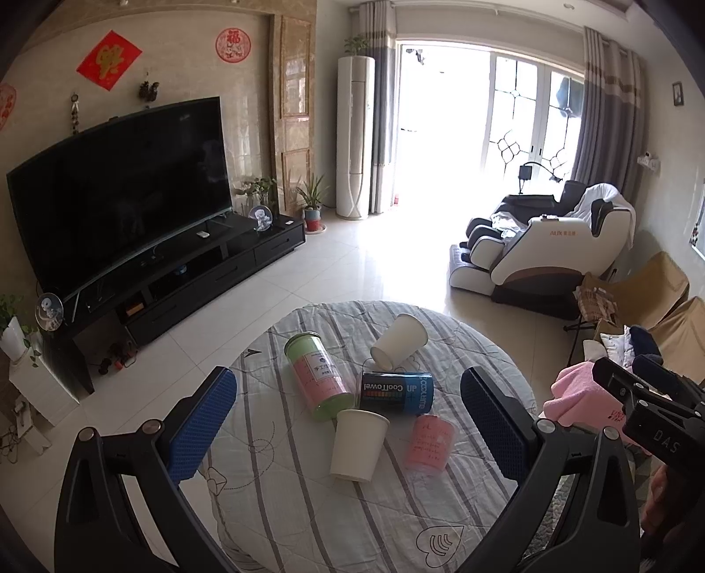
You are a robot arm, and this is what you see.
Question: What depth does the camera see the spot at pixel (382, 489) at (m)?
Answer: 0.29 m.

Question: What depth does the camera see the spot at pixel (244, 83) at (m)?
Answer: 1.50 m.

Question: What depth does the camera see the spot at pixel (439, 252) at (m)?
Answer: 2.28 m.

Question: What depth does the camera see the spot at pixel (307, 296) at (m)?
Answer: 1.74 m.

